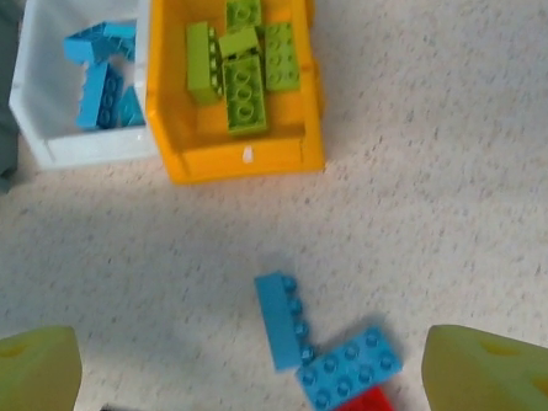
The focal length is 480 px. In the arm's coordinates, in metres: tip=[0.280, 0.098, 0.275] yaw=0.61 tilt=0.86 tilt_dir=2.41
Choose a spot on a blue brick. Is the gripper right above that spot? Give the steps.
Blue brick: at (362, 362)
Spot straight below the gripper: (343, 353)
Error right in the image: about 0.011 m
Error up in the image: about -0.005 m
Image right, in the arm's axes = (cos(yaw), sin(yaw)) = (cos(0.61), sin(0.61)) = (0.820, 0.573)
Image up, in the arm's axes = (-sin(yaw), cos(yaw)) = (-0.573, 0.820)
Move = error right * image right + error up * image up = 0.011 * (0.820, 0.573) + (-0.005) * (-0.573, 0.820) = (0.012, 0.002) m
New position = tip + move = (0.280, 0.098) + (0.012, 0.002) = (0.292, 0.100) m
Length of the move = sqrt(0.012^2 + 0.002^2) = 0.012 m
Lined up (within 0.02 m)? 0.012 < 0.02, so yes
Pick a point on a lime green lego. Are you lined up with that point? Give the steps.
Lime green lego: at (245, 100)
Spot straight below the gripper: (343, 353)
Error right in the image: about -0.063 m
Error up in the image: about 0.193 m
Image right, in the arm's axes = (cos(yaw), sin(yaw)) = (cos(0.61), sin(0.61)) = (0.820, 0.573)
Image up, in the arm's axes = (-sin(yaw), cos(yaw)) = (-0.573, 0.820)
Move = error right * image right + error up * image up = -0.063 * (0.820, 0.573) + 0.193 * (-0.573, 0.820) = (-0.162, 0.122) m
New position = tip + move = (0.280, 0.098) + (-0.162, 0.122) = (0.118, 0.220) m
Length of the move = sqrt((-0.162)^2 + 0.122^2) = 0.203 m
Lined up (within 0.02 m)? 0.203 >= 0.02, so no
